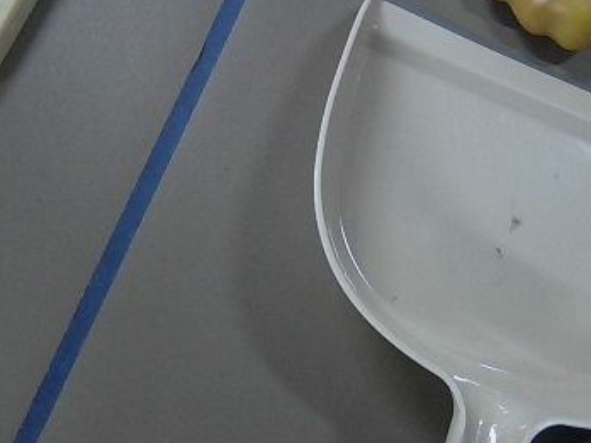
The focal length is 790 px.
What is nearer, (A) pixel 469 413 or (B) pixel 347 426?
(A) pixel 469 413

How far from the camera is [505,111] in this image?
1.278ft

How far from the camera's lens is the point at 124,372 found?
1.206 feet

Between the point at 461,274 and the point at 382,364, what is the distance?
5.7cm

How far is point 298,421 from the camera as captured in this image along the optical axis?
366 millimetres

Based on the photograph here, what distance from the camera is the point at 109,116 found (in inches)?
15.20

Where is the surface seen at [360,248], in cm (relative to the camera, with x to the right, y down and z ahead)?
(3.1, 1.3, 37.7)

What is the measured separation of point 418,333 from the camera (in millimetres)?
371

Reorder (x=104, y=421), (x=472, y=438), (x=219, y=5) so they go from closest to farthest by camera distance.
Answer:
(x=472, y=438), (x=104, y=421), (x=219, y=5)

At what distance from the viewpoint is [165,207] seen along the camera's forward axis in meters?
0.380

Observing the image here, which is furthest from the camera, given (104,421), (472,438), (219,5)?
(219,5)

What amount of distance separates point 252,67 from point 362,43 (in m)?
0.056

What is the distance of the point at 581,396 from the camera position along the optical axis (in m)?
0.353

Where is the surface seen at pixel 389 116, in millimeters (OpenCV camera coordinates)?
(46, -52, 387)

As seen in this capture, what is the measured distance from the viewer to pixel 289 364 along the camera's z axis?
370mm

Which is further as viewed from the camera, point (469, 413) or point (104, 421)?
point (104, 421)

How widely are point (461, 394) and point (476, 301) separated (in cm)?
7.1

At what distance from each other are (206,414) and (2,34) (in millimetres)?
203

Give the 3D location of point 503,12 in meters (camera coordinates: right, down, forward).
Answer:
(0.107, -0.108, 0.402)

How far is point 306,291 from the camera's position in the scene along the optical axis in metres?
0.376

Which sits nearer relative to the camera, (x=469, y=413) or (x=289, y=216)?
(x=469, y=413)

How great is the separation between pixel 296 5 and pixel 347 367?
0.181 m

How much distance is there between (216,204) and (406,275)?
9.7cm
